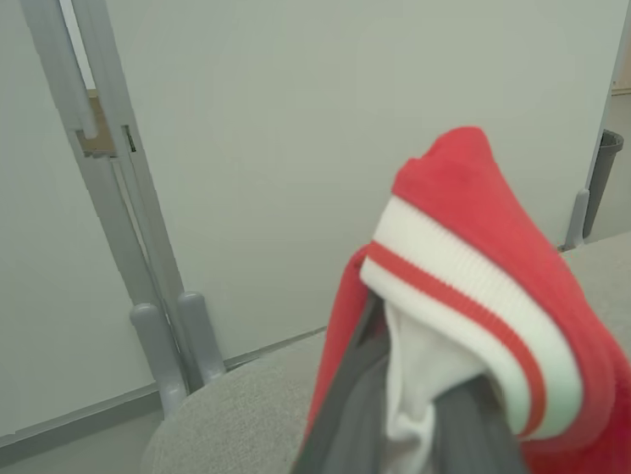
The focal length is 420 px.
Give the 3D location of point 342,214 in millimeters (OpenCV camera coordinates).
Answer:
(50, -39, 747)

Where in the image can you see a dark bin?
[606, 150]

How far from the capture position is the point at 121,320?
69.2cm

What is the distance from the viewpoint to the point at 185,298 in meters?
0.70

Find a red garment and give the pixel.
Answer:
(495, 285)

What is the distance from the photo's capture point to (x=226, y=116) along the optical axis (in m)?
0.62

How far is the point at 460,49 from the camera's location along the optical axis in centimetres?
69.1

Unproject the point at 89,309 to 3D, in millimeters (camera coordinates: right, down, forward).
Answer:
(-325, 106, 666)

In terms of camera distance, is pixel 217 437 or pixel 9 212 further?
pixel 9 212

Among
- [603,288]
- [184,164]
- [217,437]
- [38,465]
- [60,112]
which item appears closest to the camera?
[217,437]

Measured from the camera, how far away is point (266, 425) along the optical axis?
32.6cm

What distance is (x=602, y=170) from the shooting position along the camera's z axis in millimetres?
1052

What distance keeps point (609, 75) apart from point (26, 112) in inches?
41.84

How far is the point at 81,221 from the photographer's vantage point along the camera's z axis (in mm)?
615

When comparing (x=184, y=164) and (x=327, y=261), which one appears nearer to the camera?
(x=184, y=164)

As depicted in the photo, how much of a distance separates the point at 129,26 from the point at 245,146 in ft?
0.64

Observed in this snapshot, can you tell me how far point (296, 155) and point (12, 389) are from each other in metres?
0.54

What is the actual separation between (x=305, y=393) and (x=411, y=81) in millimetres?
545

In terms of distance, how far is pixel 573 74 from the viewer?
80.4 cm
